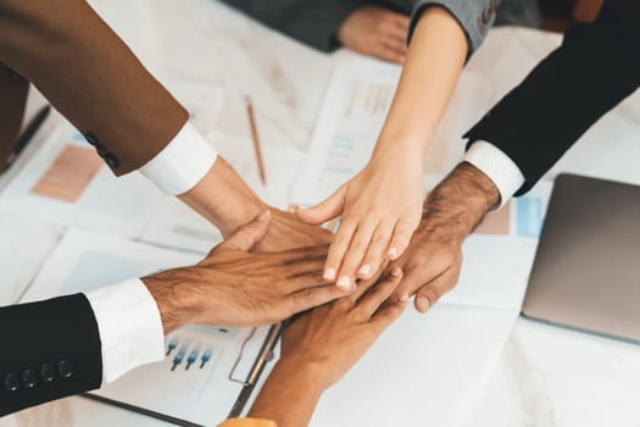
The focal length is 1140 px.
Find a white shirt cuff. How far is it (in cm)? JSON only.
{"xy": [127, 327], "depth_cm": 123.3}
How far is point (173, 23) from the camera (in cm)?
178.2
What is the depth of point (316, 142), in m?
1.567
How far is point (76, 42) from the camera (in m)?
1.273
